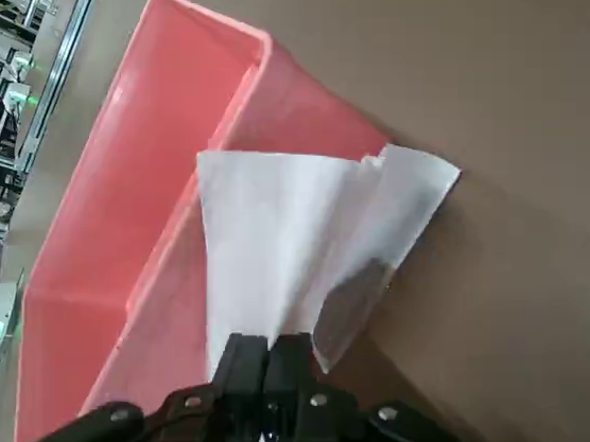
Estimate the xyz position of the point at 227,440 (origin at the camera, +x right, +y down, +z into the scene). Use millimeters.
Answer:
(-19, 62, 114)

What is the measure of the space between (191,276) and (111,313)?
0.30 metres

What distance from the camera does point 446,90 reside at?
218mm

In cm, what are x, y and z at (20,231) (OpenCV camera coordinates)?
(-84.9, 3.3, 126.3)

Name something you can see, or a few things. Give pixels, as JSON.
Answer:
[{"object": "tissue", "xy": [293, 235]}]

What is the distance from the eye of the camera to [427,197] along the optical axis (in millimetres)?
199

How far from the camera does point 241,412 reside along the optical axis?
0.11 m

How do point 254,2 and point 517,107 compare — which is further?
point 254,2

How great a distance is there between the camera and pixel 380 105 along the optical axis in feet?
0.82

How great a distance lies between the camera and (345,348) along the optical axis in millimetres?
218

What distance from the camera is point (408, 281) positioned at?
20.4 cm

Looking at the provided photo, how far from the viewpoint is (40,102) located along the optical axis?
192.5 cm

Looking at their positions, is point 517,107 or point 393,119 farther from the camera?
point 393,119

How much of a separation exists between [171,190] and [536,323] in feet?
1.14

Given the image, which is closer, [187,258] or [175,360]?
[187,258]

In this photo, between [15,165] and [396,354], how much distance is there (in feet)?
7.63

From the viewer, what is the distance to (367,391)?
0.20 m

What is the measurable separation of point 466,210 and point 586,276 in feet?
0.18
